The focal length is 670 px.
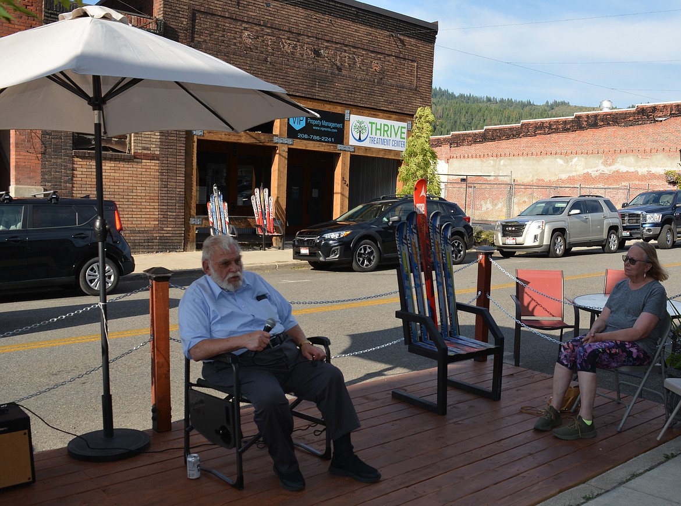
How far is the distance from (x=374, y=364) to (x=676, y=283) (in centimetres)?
950

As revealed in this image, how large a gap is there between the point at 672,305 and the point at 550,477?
9.85ft

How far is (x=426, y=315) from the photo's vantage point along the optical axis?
575 cm

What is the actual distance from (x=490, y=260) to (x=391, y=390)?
195cm

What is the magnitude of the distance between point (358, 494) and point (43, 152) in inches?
565

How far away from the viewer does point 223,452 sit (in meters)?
4.49

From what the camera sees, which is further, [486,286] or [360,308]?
[360,308]

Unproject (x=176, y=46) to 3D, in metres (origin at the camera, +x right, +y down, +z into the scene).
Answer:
(-1.09, -1.37, 4.44)

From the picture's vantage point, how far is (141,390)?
625cm

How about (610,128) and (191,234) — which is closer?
(191,234)

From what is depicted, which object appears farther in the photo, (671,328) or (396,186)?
(396,186)

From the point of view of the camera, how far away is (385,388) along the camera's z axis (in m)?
6.02

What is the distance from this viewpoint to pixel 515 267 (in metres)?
16.8

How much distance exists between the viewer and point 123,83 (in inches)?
196

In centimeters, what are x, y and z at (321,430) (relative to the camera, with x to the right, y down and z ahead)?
(-14, 130, 487)

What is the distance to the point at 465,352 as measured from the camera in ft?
17.9

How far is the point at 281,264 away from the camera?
16.2 m

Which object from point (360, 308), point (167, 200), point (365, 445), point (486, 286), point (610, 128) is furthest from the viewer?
point (610, 128)

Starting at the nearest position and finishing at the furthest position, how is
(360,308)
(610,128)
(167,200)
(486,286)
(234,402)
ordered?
(234,402) → (486,286) → (360,308) → (167,200) → (610,128)

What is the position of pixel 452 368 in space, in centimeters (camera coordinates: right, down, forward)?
(114, 117, 676)

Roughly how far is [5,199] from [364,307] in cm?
609

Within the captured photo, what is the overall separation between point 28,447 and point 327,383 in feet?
5.95

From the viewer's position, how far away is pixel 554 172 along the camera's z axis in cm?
4000
